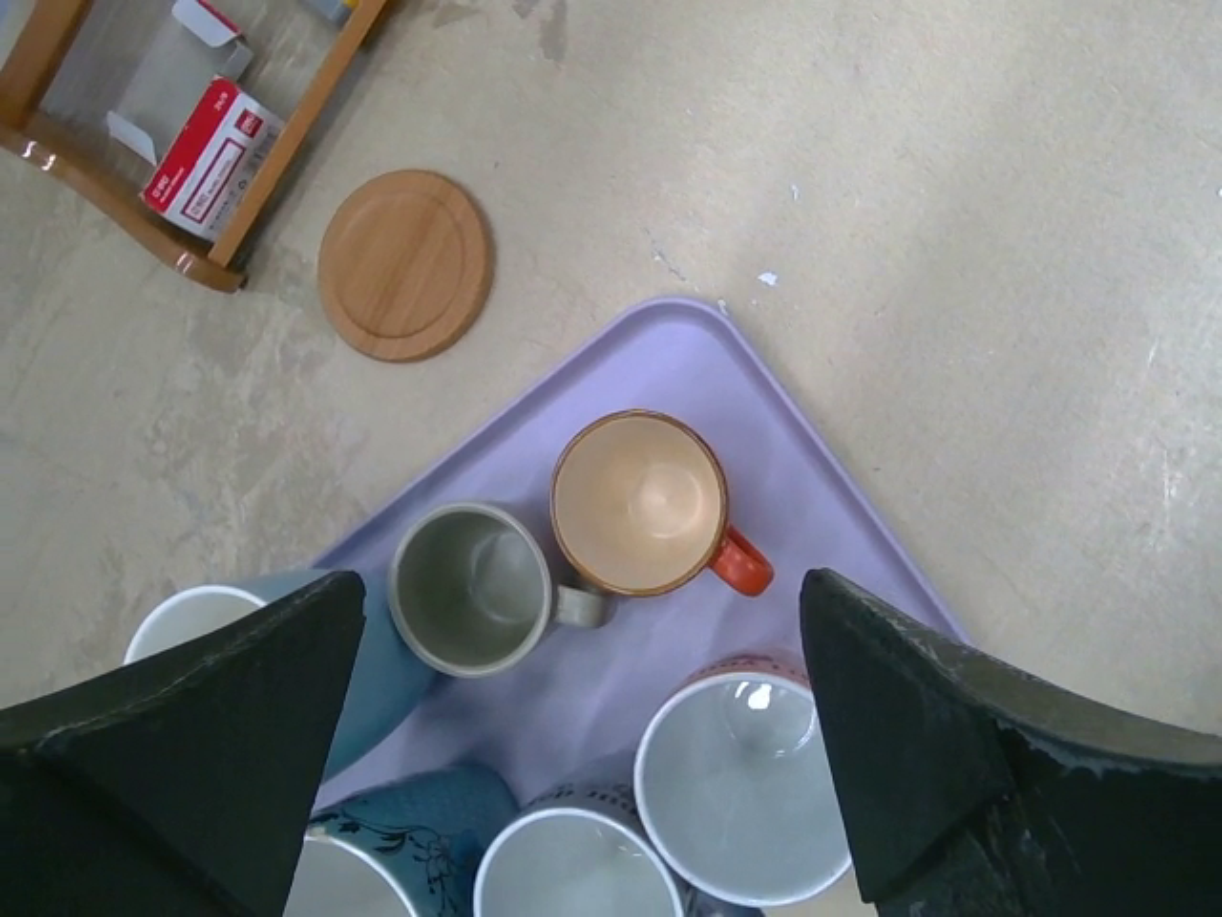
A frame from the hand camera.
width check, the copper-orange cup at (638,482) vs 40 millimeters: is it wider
yes
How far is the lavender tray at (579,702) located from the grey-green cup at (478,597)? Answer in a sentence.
I get 63 millimeters.
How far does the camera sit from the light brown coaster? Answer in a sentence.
It's about 346 millimeters away.
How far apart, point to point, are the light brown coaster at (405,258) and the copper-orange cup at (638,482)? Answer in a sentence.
I'd say 155 millimeters.
